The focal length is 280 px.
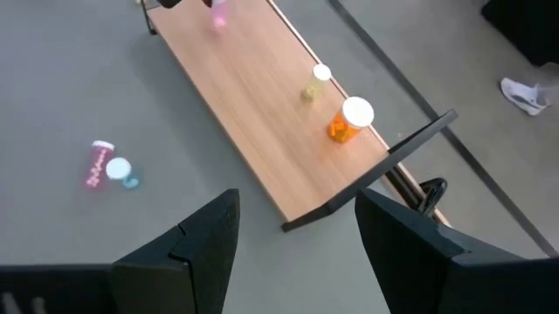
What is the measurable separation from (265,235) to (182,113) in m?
0.224

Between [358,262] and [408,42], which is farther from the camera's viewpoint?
[408,42]

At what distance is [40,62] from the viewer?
0.427m

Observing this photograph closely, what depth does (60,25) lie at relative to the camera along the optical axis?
0.456 meters

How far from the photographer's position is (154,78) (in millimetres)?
455

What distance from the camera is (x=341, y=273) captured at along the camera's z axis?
0.404 metres

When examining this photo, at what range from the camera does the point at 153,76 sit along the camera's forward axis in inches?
17.97

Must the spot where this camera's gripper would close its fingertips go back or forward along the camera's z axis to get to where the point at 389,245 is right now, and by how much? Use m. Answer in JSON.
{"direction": "back", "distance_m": 0.027}

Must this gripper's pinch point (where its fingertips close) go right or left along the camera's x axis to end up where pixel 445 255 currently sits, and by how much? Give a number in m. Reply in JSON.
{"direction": "right", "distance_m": 0.025}

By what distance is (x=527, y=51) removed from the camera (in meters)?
1.884

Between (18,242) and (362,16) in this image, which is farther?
(362,16)

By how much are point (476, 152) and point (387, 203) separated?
1826 millimetres

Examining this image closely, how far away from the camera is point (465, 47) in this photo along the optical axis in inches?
73.14

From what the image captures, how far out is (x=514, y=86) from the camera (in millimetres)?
1798

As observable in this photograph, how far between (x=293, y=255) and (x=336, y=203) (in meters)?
0.185

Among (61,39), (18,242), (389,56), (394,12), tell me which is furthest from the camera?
(394,12)

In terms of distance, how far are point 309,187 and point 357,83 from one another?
1332 millimetres

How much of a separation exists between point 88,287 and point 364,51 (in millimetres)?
1842

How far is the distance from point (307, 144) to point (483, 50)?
2.096 m

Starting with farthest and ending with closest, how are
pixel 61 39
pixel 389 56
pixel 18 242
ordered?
1. pixel 389 56
2. pixel 61 39
3. pixel 18 242

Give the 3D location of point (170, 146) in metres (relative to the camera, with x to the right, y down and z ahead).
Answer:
(-0.158, -0.014, 0.422)

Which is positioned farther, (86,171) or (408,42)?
(408,42)

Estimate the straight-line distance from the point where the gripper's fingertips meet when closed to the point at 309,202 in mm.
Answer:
283

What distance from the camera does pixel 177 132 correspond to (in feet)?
1.415

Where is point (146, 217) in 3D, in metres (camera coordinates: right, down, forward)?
(-0.176, 0.083, 0.381)

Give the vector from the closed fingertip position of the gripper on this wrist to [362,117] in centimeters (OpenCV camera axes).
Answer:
(10.0, -6.9, 26.3)

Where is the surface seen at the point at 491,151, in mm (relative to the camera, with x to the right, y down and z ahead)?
(1204, -26, 1592)
